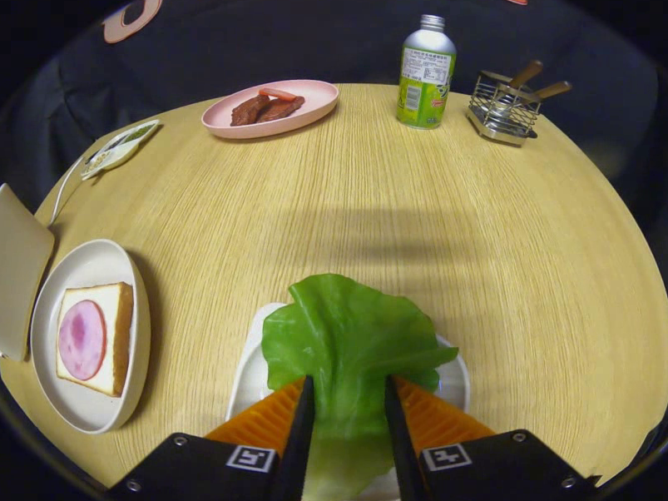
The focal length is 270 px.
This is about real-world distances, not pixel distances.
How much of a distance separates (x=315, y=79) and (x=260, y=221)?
0.49m

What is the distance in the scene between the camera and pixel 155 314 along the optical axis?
188 mm

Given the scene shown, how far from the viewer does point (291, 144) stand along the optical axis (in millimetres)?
299

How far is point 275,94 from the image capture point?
0.34 metres

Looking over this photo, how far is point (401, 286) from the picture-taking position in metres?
0.19

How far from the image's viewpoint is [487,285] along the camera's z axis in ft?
0.59

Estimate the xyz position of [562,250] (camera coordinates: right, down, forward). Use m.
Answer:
(0.213, -0.005, 0.190)

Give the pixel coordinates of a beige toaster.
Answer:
[7,269]

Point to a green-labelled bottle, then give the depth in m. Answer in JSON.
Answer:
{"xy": [427, 73], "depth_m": 0.221}

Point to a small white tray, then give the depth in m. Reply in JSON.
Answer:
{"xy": [248, 377], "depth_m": 0.150}

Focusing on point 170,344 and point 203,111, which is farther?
point 203,111

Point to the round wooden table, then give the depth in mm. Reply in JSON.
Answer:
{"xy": [477, 235], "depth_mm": 206}

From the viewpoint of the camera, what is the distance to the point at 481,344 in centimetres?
15.7

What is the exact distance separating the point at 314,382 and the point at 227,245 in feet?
0.49

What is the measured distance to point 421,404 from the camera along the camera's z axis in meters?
0.10

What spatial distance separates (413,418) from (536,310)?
0.15 m

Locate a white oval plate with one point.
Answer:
(86,414)

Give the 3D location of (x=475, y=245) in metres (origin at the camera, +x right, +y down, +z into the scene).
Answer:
(0.114, -0.006, 0.201)

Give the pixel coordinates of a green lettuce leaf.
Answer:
(348, 339)

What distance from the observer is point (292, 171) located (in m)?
0.27

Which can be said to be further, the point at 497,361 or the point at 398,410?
the point at 497,361

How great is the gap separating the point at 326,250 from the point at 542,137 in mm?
415

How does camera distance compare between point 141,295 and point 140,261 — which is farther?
point 140,261
